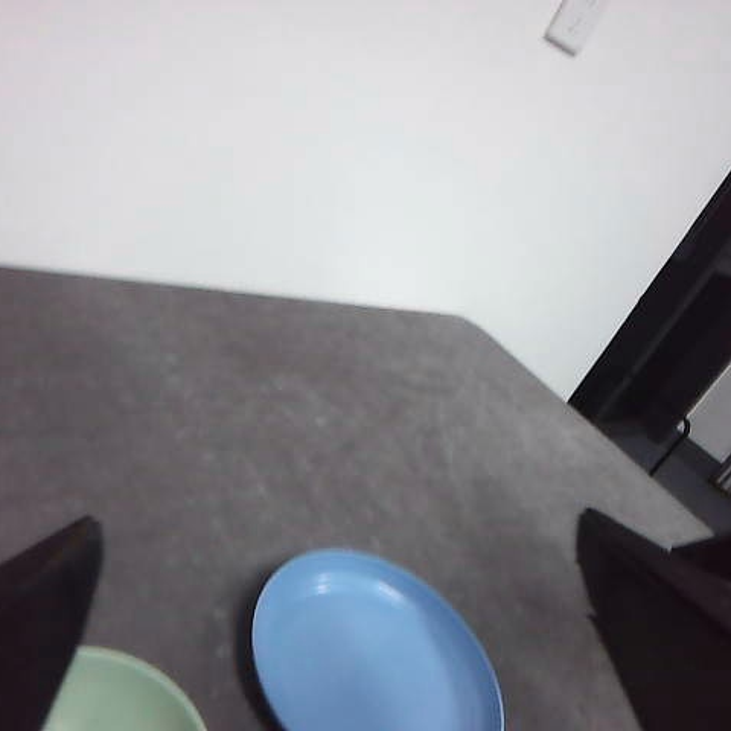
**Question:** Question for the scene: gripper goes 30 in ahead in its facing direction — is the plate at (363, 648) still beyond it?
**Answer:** no

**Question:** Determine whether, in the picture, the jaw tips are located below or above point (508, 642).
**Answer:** above

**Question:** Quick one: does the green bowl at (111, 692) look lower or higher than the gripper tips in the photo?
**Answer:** lower

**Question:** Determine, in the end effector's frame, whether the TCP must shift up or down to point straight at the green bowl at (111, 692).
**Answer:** down

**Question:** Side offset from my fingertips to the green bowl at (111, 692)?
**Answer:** left 5.1 in

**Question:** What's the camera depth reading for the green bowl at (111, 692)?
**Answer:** 15.3 in

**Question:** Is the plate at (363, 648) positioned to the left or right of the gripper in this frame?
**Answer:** right

